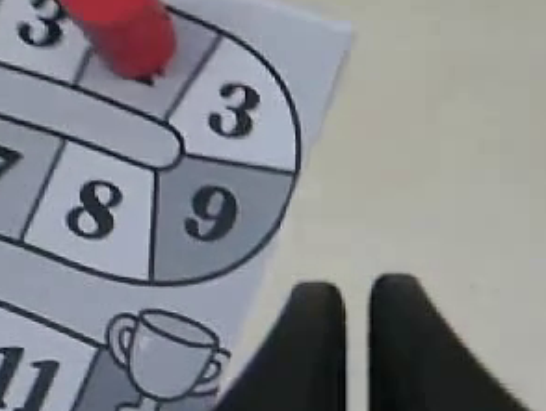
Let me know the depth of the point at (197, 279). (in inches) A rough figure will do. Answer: 14
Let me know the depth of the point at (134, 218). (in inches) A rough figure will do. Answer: 15
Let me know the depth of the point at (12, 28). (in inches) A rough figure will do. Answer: 15
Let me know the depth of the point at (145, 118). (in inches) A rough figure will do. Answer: 15
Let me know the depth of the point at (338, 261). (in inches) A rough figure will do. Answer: 14
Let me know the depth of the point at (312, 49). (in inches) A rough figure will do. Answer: 15
